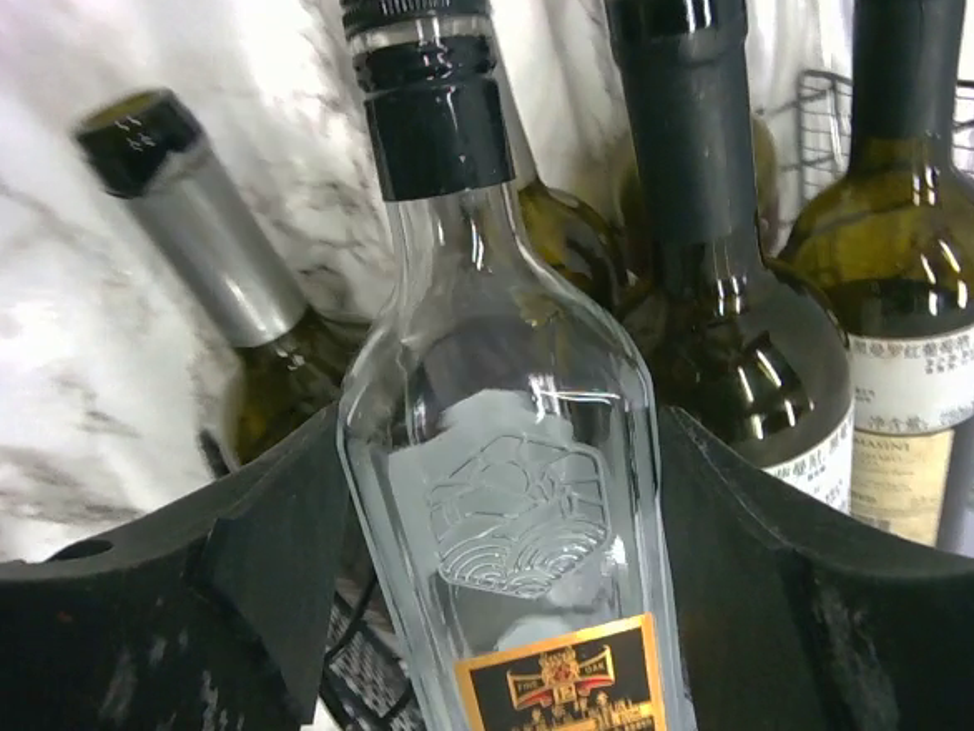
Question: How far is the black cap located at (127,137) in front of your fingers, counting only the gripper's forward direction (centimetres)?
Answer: ~5.9cm

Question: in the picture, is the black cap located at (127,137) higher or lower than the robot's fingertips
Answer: Higher

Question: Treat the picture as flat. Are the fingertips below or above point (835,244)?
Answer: Below

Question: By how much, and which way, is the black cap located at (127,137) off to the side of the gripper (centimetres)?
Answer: Left 9.5cm

